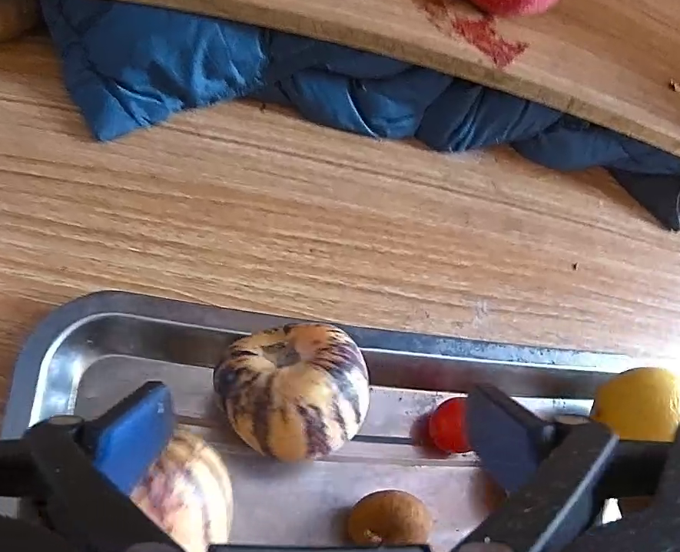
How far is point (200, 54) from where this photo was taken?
10.08 inches

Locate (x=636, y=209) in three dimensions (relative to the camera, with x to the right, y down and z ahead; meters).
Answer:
(0.202, -0.044, 0.349)

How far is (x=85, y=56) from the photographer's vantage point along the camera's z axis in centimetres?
25.4

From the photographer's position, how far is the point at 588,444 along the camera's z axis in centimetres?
9.0

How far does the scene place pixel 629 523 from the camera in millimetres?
64

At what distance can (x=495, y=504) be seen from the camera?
218mm

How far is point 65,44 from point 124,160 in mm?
79

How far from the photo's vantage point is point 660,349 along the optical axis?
29.0 cm

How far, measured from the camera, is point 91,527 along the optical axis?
6.5cm

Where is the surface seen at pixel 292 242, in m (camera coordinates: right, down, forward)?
(-0.022, -0.015, 0.258)

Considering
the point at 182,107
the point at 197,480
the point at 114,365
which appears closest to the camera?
the point at 197,480

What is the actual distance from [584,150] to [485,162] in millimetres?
68

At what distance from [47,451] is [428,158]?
266mm

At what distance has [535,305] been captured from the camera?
280 mm

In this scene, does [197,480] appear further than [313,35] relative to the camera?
No

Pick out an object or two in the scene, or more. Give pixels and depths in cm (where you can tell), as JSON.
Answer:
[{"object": "small red tomato", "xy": [449, 424]}, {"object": "shallow steel tray", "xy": [68, 336], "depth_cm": 19.1}, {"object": "curved wooden shelf", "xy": [621, 60], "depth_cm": 31.7}]

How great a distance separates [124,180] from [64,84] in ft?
0.249

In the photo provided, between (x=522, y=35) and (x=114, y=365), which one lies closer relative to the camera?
(x=114, y=365)
